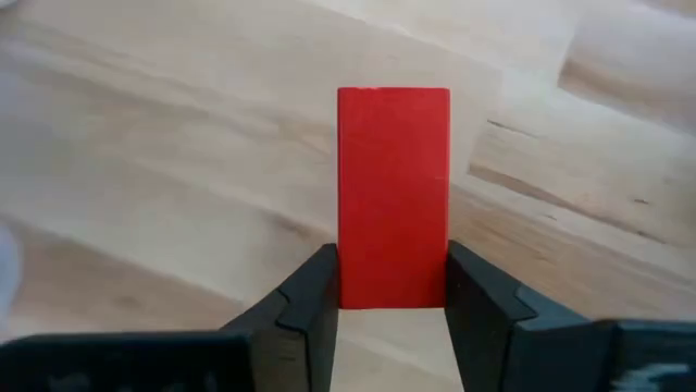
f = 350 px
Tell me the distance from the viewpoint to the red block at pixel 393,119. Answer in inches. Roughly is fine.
4
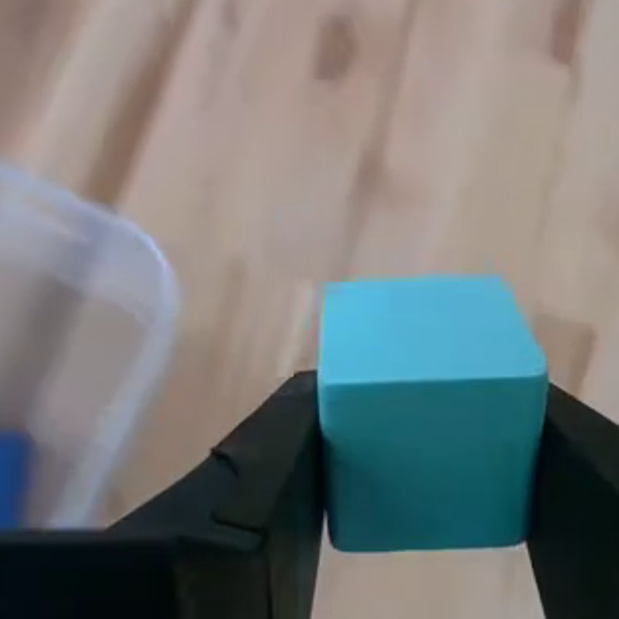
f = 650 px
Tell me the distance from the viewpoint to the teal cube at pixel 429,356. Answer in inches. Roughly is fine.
3
